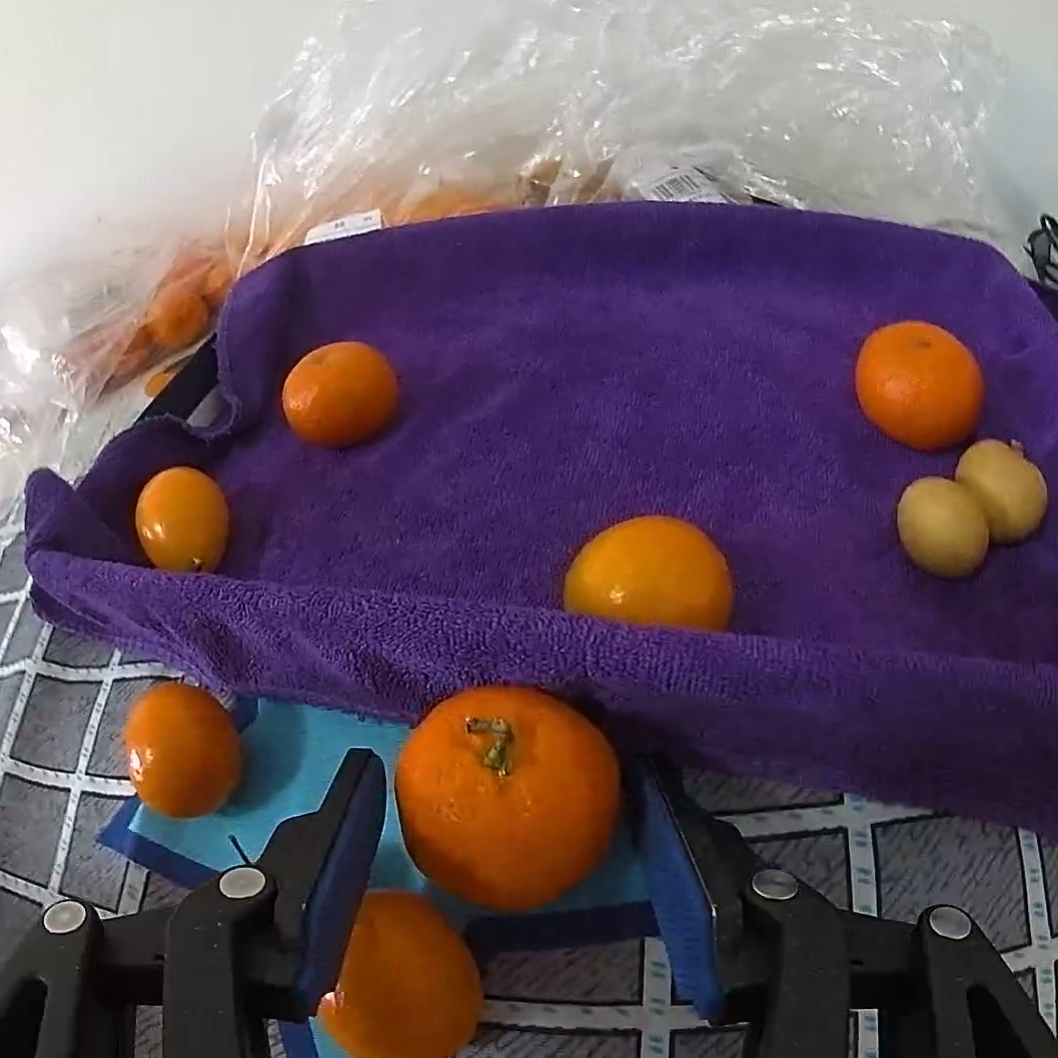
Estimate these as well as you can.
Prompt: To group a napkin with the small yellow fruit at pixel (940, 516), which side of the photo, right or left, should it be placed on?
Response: right

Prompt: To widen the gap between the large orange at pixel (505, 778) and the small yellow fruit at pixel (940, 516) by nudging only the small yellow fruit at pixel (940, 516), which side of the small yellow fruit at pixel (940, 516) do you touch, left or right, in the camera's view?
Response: left

